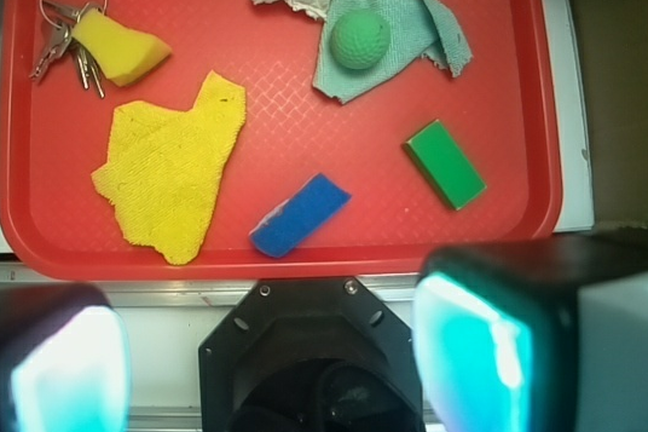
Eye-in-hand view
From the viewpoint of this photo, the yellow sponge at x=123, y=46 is 272 mm away.
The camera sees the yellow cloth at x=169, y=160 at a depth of 284 mm.
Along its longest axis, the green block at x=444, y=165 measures 62 mm.
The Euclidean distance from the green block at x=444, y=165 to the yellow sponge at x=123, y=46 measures 239 mm.
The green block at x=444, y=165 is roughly 32 mm across.
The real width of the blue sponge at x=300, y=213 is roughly 29 mm.
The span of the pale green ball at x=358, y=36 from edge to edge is 38 mm.
